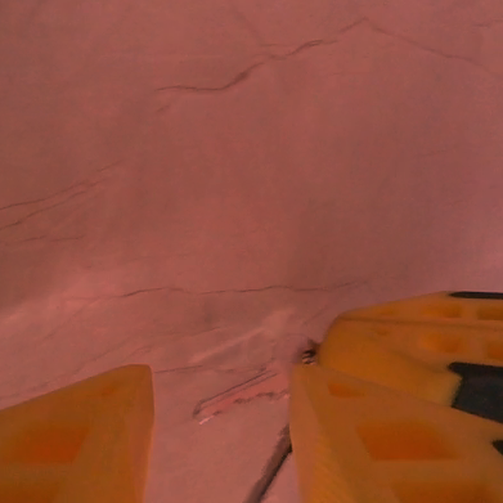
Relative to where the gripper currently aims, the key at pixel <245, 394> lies 0.3 in right and 2.0 in down.
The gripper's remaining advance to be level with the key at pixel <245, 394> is 1.8 in.
